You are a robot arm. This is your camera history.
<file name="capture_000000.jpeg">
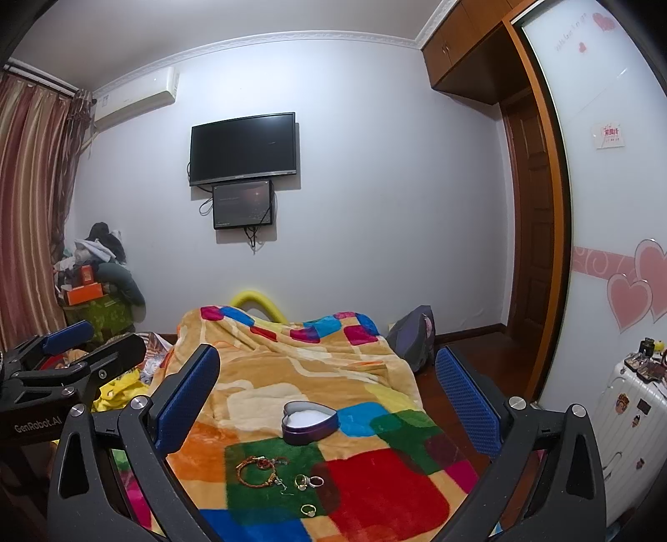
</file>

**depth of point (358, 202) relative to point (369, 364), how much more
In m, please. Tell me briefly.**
Roughly 0.92 m.

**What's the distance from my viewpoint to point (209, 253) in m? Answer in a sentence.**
I'd say 1.60 m.

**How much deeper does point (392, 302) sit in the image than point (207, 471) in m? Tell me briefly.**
1.49 m behind.

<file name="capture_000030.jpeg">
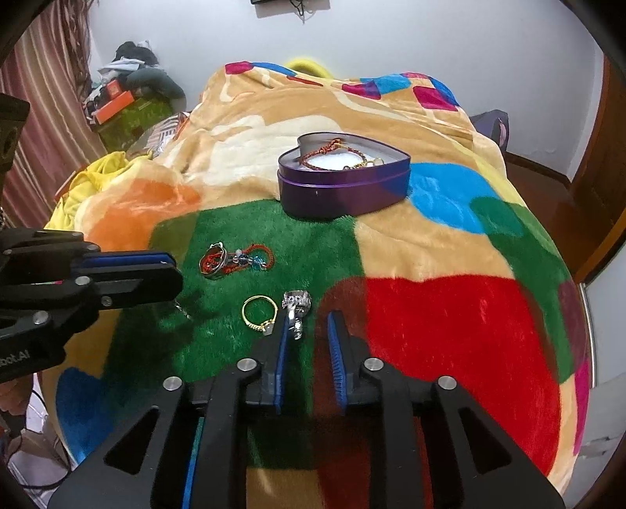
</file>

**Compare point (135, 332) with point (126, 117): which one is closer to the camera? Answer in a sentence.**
Point (135, 332) is nearer.

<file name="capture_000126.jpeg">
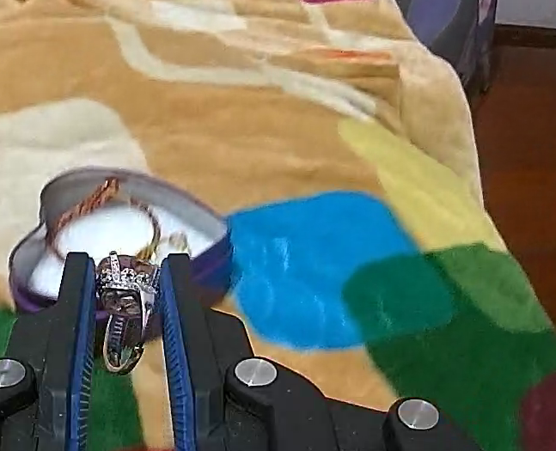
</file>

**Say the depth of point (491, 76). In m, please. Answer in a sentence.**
I'd estimate 1.51 m.

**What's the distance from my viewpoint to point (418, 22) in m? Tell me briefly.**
1.29 m from the camera.

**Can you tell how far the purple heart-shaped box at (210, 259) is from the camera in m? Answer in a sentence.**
The camera is 0.23 m from the purple heart-shaped box at (210, 259).

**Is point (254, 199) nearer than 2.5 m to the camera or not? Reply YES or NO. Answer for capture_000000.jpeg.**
YES

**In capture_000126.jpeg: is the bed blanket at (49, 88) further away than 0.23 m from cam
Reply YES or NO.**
YES

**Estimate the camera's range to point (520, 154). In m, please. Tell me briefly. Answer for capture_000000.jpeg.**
Depth: 1.40 m.

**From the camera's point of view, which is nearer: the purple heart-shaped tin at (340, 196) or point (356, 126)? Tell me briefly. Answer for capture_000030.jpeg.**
The purple heart-shaped tin at (340, 196), I think.

